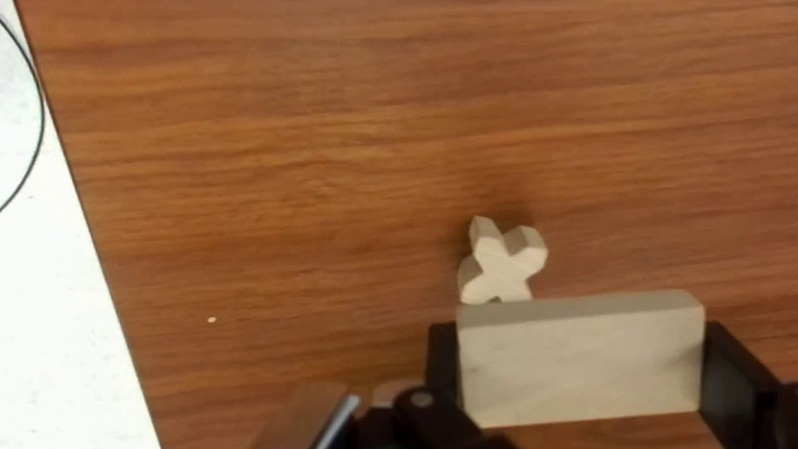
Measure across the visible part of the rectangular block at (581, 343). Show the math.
Real size ≈ 2.9 cm
Edge pixels: (578, 298), (587, 419)
Apparent size = √((587 − 578)² + (419 − 298)²) = 121 px
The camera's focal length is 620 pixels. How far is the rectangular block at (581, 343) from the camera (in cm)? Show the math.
Distance from the camera = focal length × real size / apparent size = 620 × 2.9 / 121 = 14.9 cm
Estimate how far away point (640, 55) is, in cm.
20.1
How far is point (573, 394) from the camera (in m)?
0.146
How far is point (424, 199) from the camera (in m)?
0.216
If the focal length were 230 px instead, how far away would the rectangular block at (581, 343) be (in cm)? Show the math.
Distance from the camera = focal length × real size / apparent size = 230 × 2.9 / 121 = 5.5 cm
